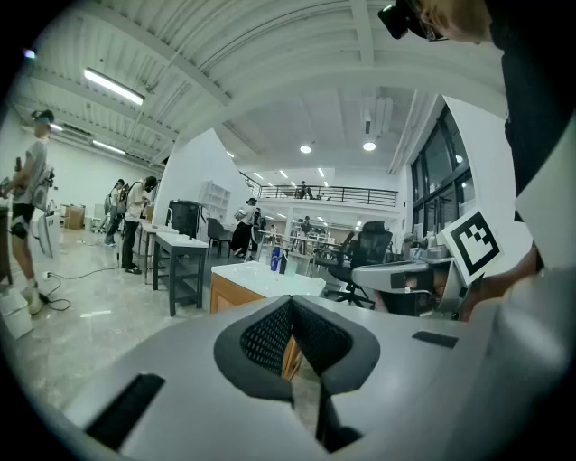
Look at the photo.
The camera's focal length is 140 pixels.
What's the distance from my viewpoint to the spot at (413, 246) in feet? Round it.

11 feet

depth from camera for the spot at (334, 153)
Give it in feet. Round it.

19 feet

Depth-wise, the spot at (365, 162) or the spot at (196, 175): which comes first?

The spot at (196, 175)

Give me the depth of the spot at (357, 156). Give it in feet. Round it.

17 feet

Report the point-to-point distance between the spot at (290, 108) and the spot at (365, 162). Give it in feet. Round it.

13 feet

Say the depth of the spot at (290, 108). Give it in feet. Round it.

13 feet

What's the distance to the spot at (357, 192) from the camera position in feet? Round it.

19 feet

